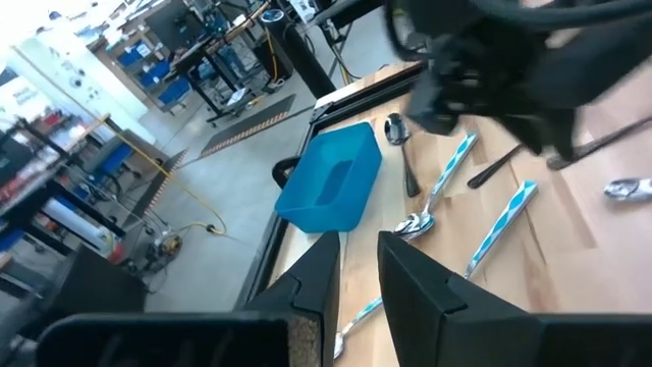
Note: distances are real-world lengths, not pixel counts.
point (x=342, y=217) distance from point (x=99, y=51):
20.0 feet
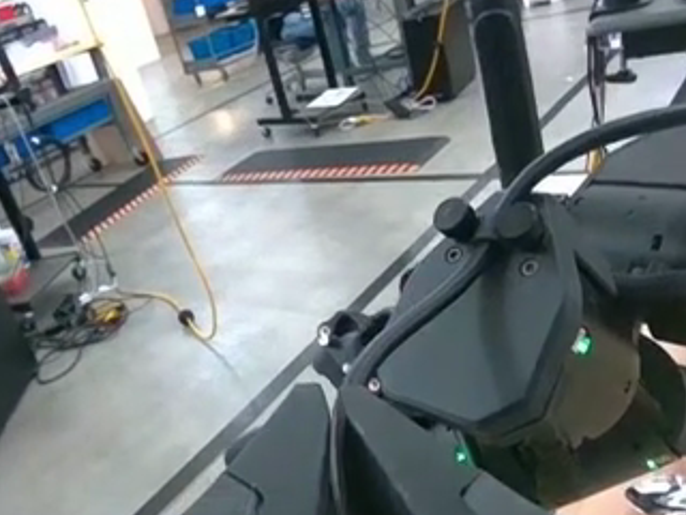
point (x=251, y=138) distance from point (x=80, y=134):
3.9 feet
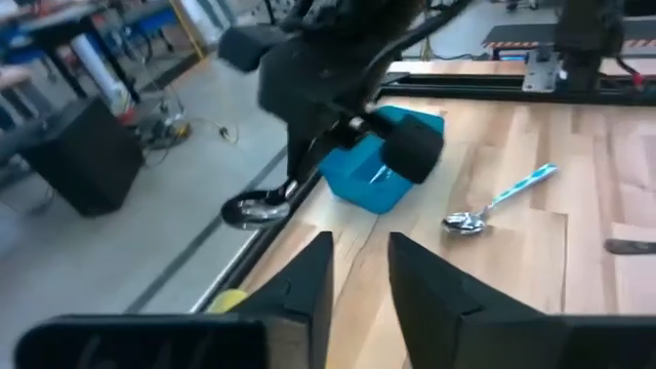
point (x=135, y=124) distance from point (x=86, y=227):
3.6 feet
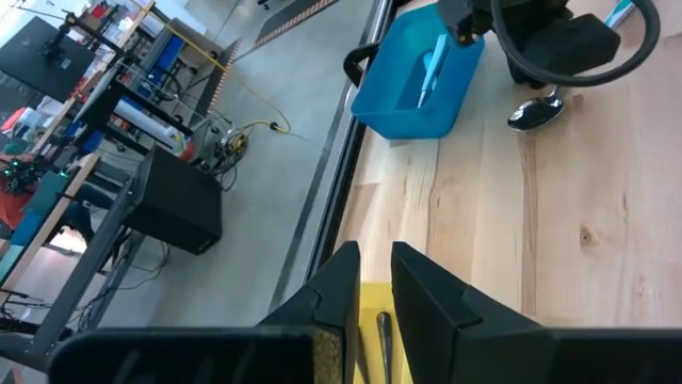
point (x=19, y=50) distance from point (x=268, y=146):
5.5 feet
